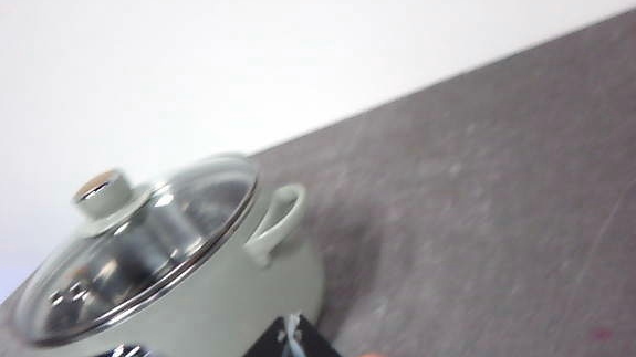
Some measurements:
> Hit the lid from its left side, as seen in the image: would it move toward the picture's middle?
Yes.
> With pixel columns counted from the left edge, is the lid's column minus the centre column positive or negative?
Negative.
